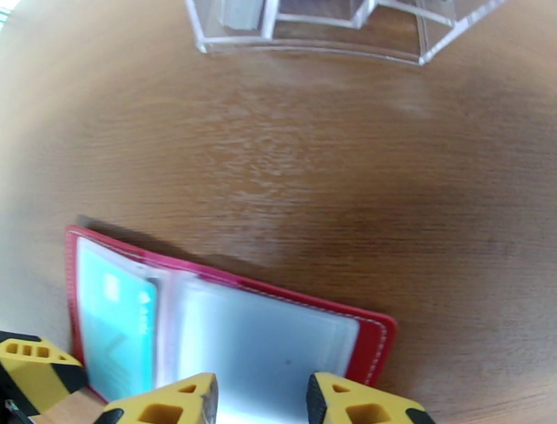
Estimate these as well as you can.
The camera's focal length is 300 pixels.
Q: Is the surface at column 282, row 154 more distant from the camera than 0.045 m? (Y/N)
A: Y
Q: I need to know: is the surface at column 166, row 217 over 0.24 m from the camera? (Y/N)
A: N
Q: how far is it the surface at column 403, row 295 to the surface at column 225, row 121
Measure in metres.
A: 0.09
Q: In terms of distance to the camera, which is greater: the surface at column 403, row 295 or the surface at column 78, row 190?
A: surface at column 78, row 190
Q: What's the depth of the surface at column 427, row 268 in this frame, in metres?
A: 0.09
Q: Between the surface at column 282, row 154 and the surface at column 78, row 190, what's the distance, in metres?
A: 0.11
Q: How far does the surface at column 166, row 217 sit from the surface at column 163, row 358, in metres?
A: 0.06
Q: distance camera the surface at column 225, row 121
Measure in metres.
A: 0.11
